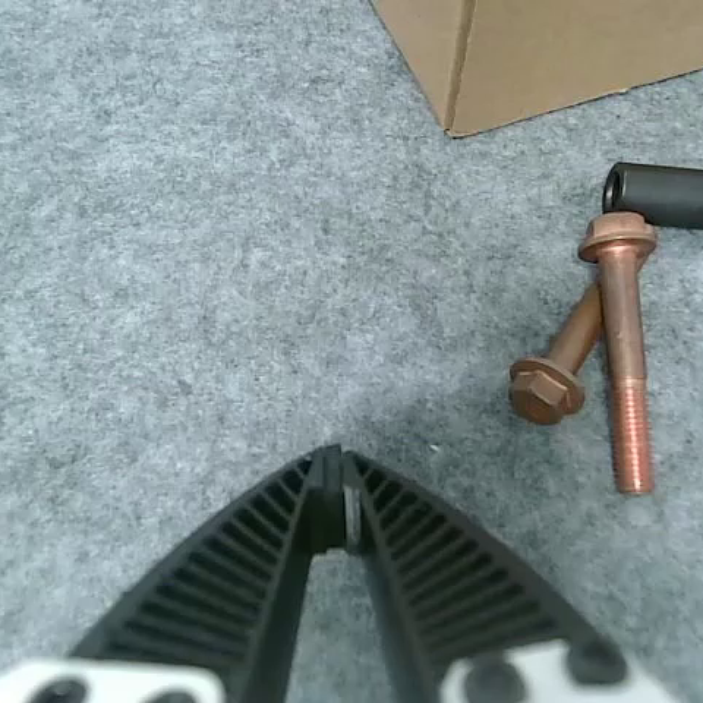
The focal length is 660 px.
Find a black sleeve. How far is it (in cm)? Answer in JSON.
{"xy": [670, 196], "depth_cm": 19.8}
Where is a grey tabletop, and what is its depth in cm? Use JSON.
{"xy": [136, 264], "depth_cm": 19.6}
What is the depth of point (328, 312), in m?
0.192
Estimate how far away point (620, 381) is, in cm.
17.5
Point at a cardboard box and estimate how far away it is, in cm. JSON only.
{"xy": [576, 59], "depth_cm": 19.8}
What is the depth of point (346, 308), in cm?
19.3
